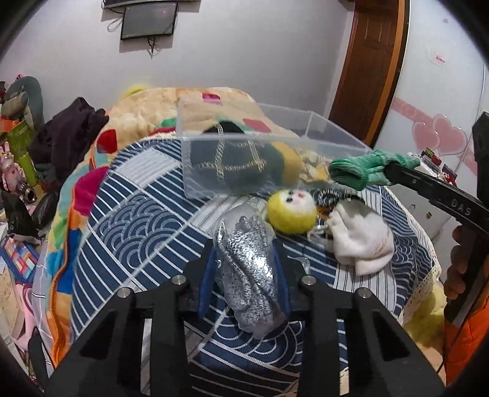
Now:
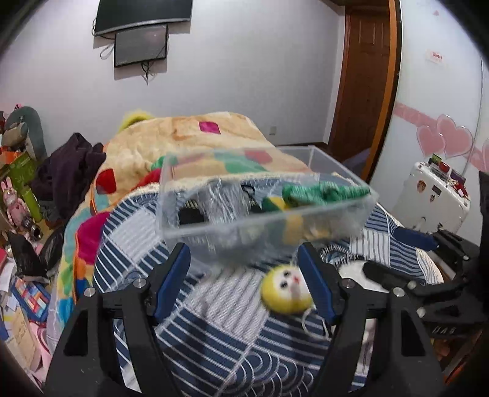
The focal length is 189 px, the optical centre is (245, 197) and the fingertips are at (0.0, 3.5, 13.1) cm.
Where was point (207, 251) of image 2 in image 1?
[215, 175]
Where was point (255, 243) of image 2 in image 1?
[259, 173]
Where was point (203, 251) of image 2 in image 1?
[212, 175]
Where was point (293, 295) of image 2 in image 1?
[298, 208]
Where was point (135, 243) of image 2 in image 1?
[142, 173]
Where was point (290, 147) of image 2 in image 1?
[291, 110]
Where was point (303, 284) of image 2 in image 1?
[307, 199]
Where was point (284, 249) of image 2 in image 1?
[284, 186]
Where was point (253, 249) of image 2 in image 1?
[256, 182]
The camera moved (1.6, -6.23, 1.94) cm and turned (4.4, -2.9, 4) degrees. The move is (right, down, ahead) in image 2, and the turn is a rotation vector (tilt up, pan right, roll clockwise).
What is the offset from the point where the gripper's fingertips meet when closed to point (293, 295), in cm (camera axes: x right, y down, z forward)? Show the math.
In image 1: (298, 208)
Lens distortion: too large to triangulate
Depth by eye ≈ 13.6 cm
Right of the camera ≈ 3.9 cm
Down from the camera ≈ 8.1 cm
From the fingertips = (right, down, depth) - fingertips = (3.9, 8.1, 13.6) - (0.0, 3.5, 13.1) = (3.9, 4.6, 0.5) cm
Between the fingers? no
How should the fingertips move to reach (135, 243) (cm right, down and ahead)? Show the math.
In image 1: (142, 173)
Lens distortion: too large to triangulate
Depth by eye ≈ 20.0 cm
Right of the camera ≈ -13.6 cm
Down from the camera ≈ 5.6 cm
From the fingertips = (right, down, depth) - fingertips = (-13.6, 5.6, 20.0) - (0.0, 3.5, 13.1) = (-13.6, 2.1, 6.9) cm
Between the fingers? no
